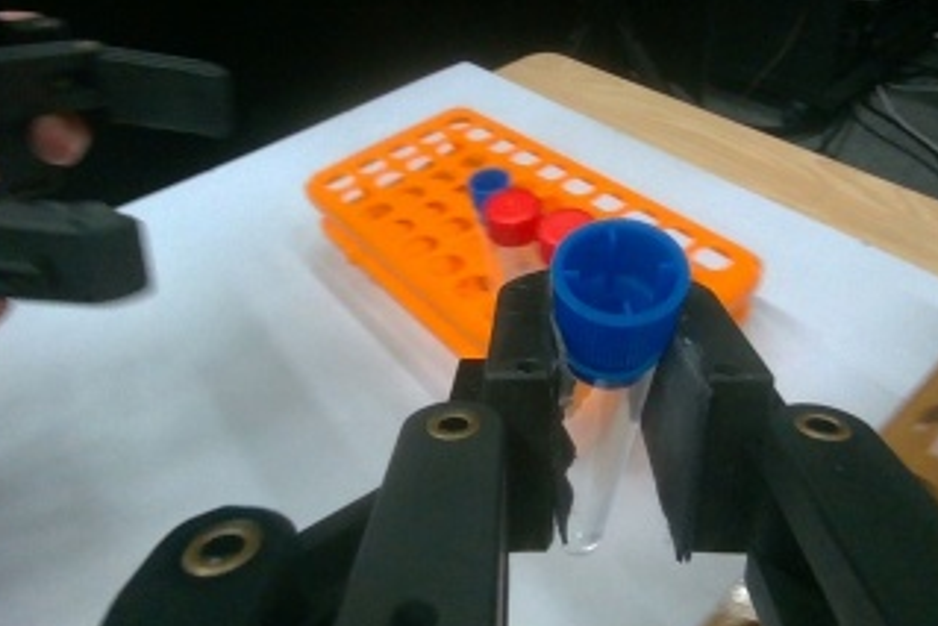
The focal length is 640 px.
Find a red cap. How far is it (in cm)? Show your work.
Position in the image: (513, 210)
Opposite edges: (511, 189), (511, 245)
Span in pixels = 245 − 189 = 56 px
True span ≈ 2.0 cm
Distance from the camera = focal length × true span / span in pixels = 640 × 2.0 / 56 = 22.9 cm
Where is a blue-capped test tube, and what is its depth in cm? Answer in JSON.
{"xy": [618, 265], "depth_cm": 8.5}
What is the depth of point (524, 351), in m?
0.076
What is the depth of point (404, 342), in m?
0.343
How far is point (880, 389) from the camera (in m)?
0.293
